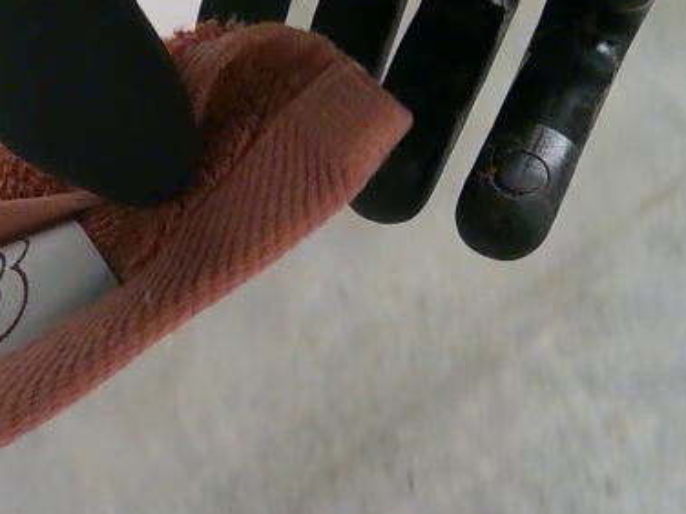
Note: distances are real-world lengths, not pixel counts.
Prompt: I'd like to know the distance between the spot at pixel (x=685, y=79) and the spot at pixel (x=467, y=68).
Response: 845 millimeters

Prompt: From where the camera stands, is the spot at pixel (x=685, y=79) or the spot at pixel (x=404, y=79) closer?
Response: the spot at pixel (x=404, y=79)

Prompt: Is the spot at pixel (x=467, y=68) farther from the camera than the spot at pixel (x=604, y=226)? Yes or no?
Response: no

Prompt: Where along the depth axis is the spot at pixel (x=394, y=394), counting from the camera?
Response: 772 millimeters

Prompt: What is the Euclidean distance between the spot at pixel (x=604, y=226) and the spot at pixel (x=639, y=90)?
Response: 189 millimeters

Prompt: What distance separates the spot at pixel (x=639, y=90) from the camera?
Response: 876 millimeters

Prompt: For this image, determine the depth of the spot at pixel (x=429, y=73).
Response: 135 millimeters

